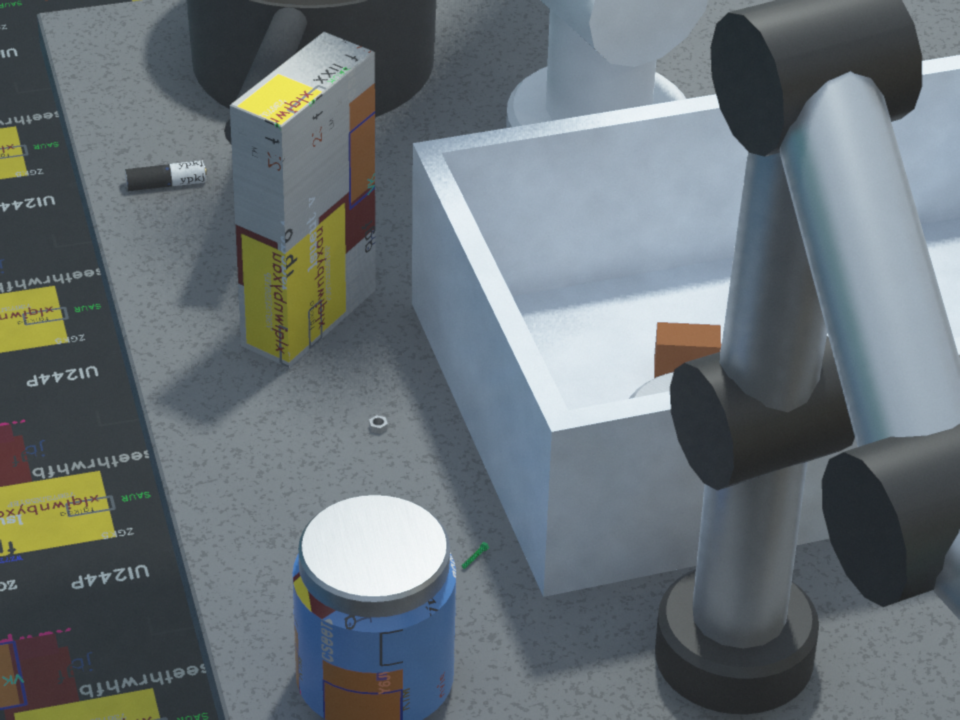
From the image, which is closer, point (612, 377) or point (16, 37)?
point (612, 377)

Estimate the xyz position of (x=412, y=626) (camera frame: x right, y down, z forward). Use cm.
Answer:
(-3.3, 13.2, 136.3)

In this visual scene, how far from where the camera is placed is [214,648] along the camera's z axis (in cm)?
145.5

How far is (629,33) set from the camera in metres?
1.683

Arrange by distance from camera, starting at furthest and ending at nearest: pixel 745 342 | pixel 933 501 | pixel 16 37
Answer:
pixel 16 37
pixel 745 342
pixel 933 501

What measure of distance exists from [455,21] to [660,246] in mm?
306

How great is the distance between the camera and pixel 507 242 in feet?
5.418

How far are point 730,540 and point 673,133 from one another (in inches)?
13.70

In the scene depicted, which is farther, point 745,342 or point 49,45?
point 49,45

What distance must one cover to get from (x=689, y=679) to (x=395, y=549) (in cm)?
17.2

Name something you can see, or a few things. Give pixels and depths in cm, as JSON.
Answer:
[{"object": "jar", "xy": [374, 611], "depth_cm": 135.3}, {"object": "block", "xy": [683, 344], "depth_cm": 160.4}]

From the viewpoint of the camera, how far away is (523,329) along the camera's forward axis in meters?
1.473

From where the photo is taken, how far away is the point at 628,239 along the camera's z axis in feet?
5.507

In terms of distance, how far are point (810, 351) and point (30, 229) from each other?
1.741 meters

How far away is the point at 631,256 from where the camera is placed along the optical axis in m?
1.688

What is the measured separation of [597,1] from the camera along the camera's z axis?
1653 mm

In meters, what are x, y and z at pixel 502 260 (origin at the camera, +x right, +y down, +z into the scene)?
(0.014, -0.060, 1.659)

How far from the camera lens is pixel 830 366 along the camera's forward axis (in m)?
1.322
